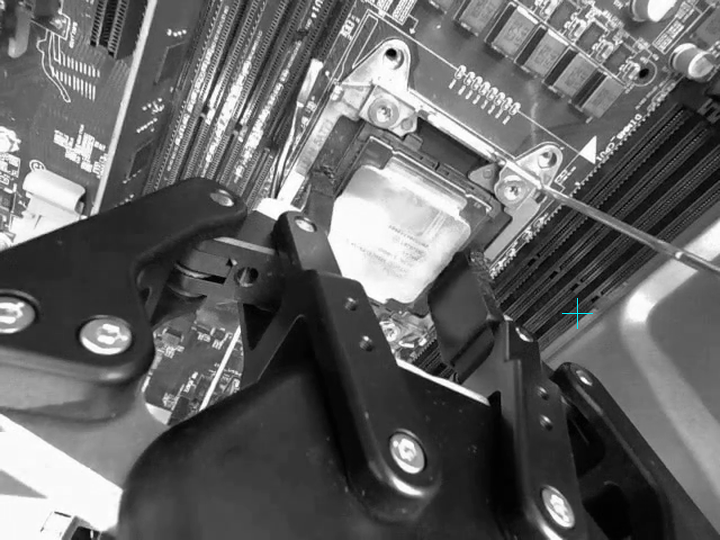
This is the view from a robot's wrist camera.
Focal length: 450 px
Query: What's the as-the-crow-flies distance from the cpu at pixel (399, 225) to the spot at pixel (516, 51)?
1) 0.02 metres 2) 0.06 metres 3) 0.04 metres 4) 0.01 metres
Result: 2)
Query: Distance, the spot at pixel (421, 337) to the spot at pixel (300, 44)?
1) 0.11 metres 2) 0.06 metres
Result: 1)
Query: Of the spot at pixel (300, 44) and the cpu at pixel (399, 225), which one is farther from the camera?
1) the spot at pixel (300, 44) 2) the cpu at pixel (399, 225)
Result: 2)
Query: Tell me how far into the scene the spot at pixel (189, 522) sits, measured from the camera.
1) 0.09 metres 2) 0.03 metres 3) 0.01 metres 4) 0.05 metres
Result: 4)
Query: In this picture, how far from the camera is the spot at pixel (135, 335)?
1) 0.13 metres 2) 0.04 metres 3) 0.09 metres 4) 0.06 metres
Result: 4)
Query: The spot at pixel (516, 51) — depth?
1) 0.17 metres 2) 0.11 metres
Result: 2)
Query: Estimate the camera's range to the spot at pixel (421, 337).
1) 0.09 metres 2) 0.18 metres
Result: 2)
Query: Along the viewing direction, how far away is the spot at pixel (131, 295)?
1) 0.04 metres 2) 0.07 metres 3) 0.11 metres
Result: 2)
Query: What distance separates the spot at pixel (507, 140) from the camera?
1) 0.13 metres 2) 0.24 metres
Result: 1)
